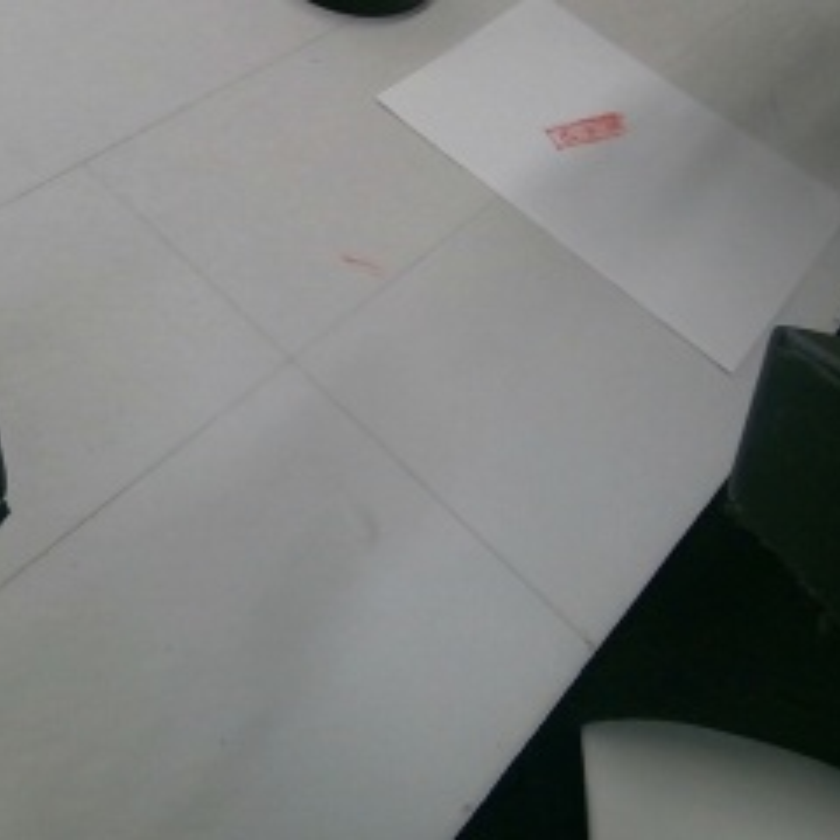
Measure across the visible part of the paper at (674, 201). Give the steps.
True span ~ 14.8 cm
Endpoints: (462, 42), (793, 290)
Span in the image = sqrt((793 - 462)**2 + (290 - 42)**2) = 414 px
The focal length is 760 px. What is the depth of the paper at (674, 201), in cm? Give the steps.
Depth = focal length * true span / span in the image = 760 * 14.8 / 414 = 27.2 cm
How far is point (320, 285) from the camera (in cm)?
22.3
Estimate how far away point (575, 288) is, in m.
0.24
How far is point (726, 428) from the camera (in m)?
0.22
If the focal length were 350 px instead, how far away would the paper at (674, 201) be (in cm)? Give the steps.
Depth = focal length * true span / span in the image = 350 * 14.8 / 414 = 12.5 cm
